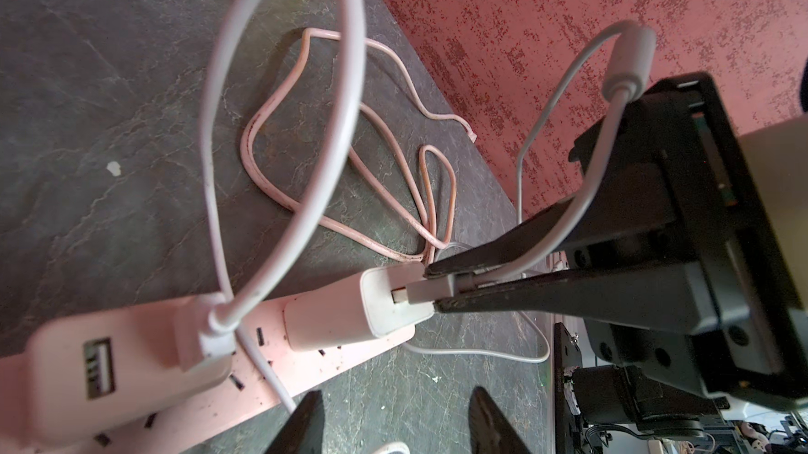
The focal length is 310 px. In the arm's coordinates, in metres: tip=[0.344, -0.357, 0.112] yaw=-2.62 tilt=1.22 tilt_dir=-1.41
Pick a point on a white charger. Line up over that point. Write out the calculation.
White charger: at (341, 318)
Where the gripper would land: (258, 423)
Gap right in the picture ≈ -0.005 m, after correcting for the viewing angle (in raw pixels, the point is right of the landing spot)
Gap up in the picture ≈ 0.030 m
Picture right, in the arm's axes = (cos(yaw), sin(yaw)) = (cos(-2.62), sin(-2.62)) = (-0.867, -0.498)
Picture up, in the arm's axes = (-sin(yaw), cos(yaw)) = (0.498, -0.867)
Move = gap right * picture right + gap up * picture up = -0.005 * (-0.867, -0.498) + 0.030 * (0.498, -0.867) = (0.019, -0.024) m
Target = tip + move = (0.344, -0.357) + (0.019, -0.024) = (0.363, -0.381) m
Length of the move = sqrt(0.019^2 + (-0.024)^2) = 0.031 m
Lined up before moving (within 0.02 m)? 0.031 >= 0.02, so no
